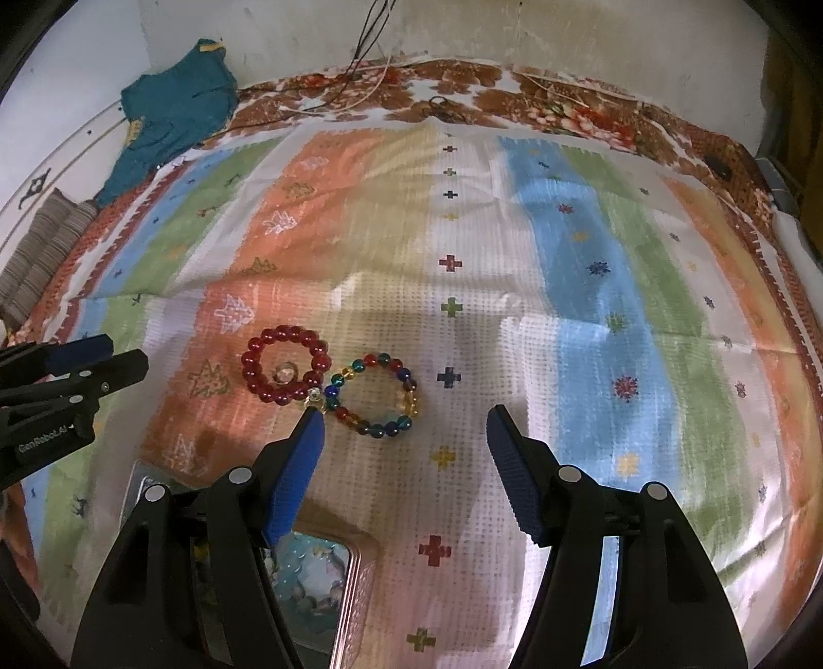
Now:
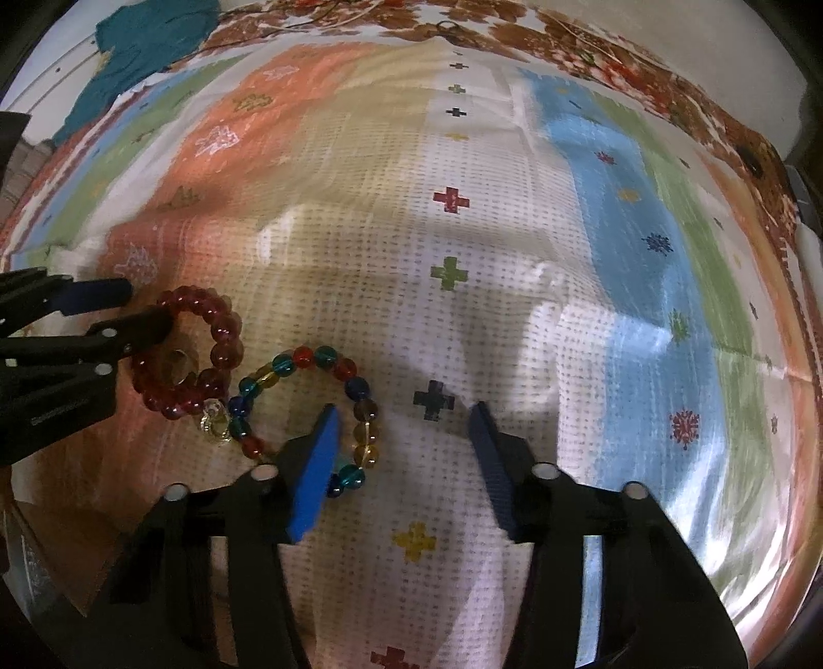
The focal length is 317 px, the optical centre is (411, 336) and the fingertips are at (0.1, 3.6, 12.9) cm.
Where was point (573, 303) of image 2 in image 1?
[527, 315]
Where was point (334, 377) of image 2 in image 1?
[389, 370]
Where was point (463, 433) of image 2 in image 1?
[468, 392]
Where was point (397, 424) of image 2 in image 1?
[429, 391]
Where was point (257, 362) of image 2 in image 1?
[341, 366]
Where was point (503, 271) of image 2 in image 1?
[483, 302]
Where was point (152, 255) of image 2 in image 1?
[248, 303]
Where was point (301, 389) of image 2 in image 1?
[370, 378]
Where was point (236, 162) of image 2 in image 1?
[299, 240]
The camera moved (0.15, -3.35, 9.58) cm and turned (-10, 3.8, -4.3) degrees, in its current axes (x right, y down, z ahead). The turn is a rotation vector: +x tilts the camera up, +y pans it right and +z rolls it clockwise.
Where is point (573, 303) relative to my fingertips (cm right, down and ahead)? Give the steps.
Match in image 1: (527, 315)
Lens distortion: too large to triangulate
Depth ~ 13.0 cm
Right of the camera ~ 7.4 cm
Down from the camera ~ -1.5 cm
From the fingertips = (right, down, depth) - fingertips = (7.4, -1.5, 13.0) - (0.1, 3.6, 12.9) = (7.3, -5.1, 0.1) cm
Would closing now pinch that exact spot? no
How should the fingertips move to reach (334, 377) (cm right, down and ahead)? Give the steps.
Match in image 1: (389, 370)
Lens distortion: small
Corrected for the turn = (389, 370) rotated by (10, -3.8, 4.3) degrees = (367, 312)
Parallax in y = 312 - 377 = -65 px
Pixels from centre = 312 - 336 = -24 px
Depth = (focal length * move down - pixels from centre * move ahead) / parallax = (317 * (-3.35) - (-24) * 9.58) / (-65) = (-1061.95 - (-229.92)) / (-65) = -832.03 / (-65) = 12.8 cm
Right of the camera = (x - centre x) * depth / focal length = (334 - 411) * 12.8 / 317 = -3.1 cm
Down from the camera = (y - centre y) * depth / focal length = (377 - 336) * 12.8 / 317 = 1.7 cm
From the fingertips = (right, down, depth) - fingertips = (-3.1, 1.7, 12.8) - (0.1, 3.6, 12.9) = (-3.2, -1.9, -0.1) cm
Would closing now pinch that exact spot? no
